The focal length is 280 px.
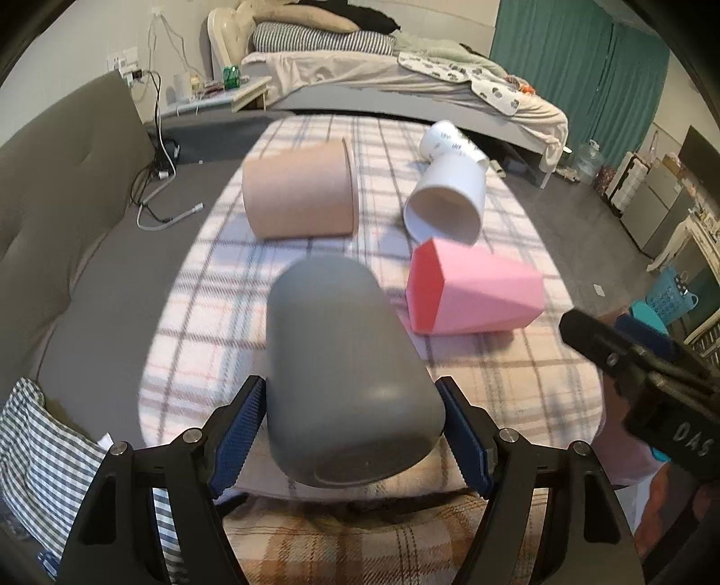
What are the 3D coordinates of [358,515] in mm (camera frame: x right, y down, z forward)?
(6, 141, 149)

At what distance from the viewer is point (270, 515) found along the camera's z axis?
145 mm

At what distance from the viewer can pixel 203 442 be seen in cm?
6.7

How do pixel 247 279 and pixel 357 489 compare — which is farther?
pixel 247 279

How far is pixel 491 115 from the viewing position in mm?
1122

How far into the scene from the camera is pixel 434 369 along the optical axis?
18.4cm

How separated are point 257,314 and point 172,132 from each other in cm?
90.5

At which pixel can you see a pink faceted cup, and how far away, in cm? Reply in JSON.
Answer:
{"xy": [473, 293], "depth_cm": 15.4}

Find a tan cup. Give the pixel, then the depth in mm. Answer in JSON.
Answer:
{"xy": [299, 189], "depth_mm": 192}

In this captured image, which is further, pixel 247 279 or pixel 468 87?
pixel 468 87

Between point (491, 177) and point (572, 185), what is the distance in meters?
2.371

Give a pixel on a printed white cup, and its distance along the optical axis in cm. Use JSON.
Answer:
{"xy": [443, 140], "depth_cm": 30.4}

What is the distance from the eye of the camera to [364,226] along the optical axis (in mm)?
263

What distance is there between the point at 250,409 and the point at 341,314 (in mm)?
51

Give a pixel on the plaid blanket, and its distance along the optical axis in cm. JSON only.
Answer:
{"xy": [518, 387], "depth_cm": 17.6}

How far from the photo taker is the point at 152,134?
61.4cm

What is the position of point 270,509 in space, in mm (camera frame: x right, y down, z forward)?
(-56, 143, 152)

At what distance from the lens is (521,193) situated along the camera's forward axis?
1.359m

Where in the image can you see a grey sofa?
[59,216]

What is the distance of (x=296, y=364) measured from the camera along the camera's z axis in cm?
9.9

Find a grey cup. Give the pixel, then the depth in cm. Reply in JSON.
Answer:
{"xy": [347, 374], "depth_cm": 8.7}

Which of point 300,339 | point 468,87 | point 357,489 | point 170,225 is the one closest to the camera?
point 300,339

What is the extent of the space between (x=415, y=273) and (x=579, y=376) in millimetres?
184
